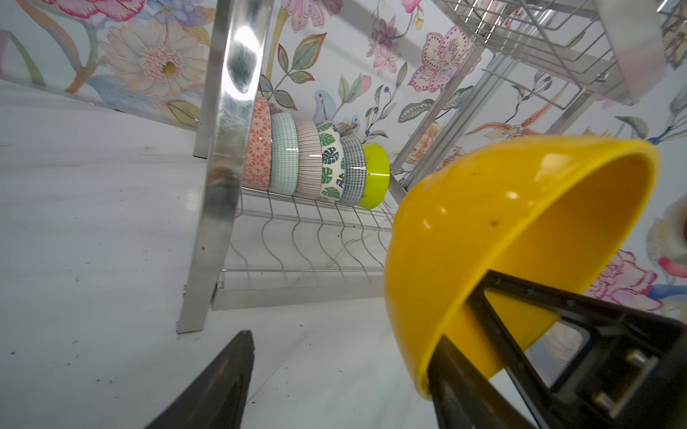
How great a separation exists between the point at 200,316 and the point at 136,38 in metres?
0.41

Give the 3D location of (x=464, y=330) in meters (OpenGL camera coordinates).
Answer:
(0.070, -0.064, -0.135)

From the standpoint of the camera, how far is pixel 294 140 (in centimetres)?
30.5

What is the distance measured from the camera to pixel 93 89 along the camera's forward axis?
1.258ft

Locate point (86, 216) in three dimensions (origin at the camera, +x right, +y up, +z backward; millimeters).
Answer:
(-256, -7, -244)

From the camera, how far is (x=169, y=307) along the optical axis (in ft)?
0.73

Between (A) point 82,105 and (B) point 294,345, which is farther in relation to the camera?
(A) point 82,105

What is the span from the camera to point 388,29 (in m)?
0.48

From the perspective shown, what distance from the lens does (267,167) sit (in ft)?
0.96

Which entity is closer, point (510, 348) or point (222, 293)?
point (510, 348)

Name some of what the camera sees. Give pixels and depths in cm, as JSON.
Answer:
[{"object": "dish rack", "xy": [230, 148], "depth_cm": 14.4}, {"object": "patterned bowls", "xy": [285, 155], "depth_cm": 30.4}, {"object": "orange-yellow bowl", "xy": [483, 231], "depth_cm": 6.5}]

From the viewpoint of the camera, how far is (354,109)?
0.57 m

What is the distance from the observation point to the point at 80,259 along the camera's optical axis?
0.22m

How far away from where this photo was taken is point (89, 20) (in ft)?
1.11

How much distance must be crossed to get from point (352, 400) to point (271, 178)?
253 millimetres

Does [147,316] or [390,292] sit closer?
[390,292]

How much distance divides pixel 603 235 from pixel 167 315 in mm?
314

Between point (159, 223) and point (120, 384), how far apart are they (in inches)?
5.97
